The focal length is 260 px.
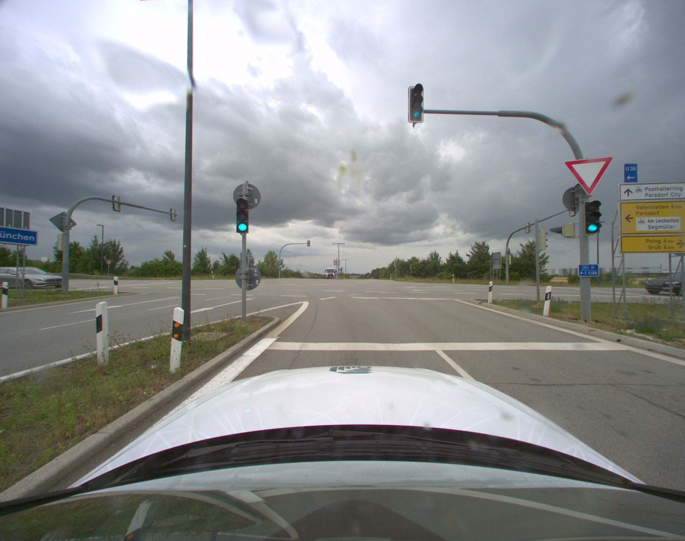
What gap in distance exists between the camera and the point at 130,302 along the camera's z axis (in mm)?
11806

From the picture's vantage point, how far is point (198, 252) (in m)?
43.0

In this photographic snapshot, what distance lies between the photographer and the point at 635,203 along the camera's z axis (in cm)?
846

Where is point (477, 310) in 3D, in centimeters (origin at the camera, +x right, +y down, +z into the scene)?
(489, 155, 965)

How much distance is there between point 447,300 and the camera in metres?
13.1

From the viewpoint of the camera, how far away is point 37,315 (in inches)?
344

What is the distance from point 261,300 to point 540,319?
11.0 m

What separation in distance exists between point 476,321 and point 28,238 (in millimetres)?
20335

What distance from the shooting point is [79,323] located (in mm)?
7574

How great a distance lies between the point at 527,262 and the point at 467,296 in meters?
26.5

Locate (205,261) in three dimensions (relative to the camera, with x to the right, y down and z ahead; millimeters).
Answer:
(-24487, -1336, 44195)

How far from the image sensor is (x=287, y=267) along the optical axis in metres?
59.0

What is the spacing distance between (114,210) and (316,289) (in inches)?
572

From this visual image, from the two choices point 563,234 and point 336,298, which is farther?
point 336,298

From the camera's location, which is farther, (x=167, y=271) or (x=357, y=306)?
(x=167, y=271)

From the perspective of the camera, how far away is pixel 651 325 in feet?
17.4

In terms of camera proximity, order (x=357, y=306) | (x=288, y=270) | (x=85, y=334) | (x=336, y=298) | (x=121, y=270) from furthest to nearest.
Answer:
(x=288, y=270) > (x=121, y=270) > (x=336, y=298) > (x=357, y=306) > (x=85, y=334)

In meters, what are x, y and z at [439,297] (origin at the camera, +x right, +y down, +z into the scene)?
(5.24, 1.57, 14.59)

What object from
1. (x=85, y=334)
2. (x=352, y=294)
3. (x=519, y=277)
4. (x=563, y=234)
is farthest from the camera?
(x=519, y=277)

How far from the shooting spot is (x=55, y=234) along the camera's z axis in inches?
527

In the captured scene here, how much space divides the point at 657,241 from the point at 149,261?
50678 millimetres

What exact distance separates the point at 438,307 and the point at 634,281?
130 ft
